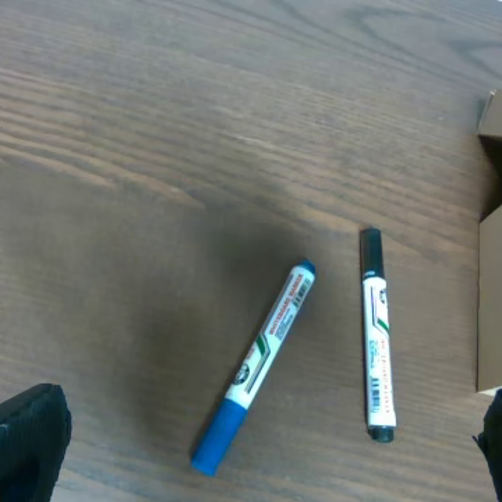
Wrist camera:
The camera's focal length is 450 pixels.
Q: If the camera were centred on the blue marker at pixel [229, 419] and should pan to centre the black cap at pixel [371, 236], which pan direction would be an error, right or left?
A: Left
Q: The arm sets a ruler down so it separates the black cap at pixel [371, 236] from the blue marker at pixel [229, 419]. Which side of the ruler is the black cap at pixel [371, 236] on in the image, left or right?
A: Right
Q: Discarding the one that sits higher in the picture, which of the black cap at pixel [371, 236] or the blue marker at pixel [229, 419] is kept?
A: The blue marker
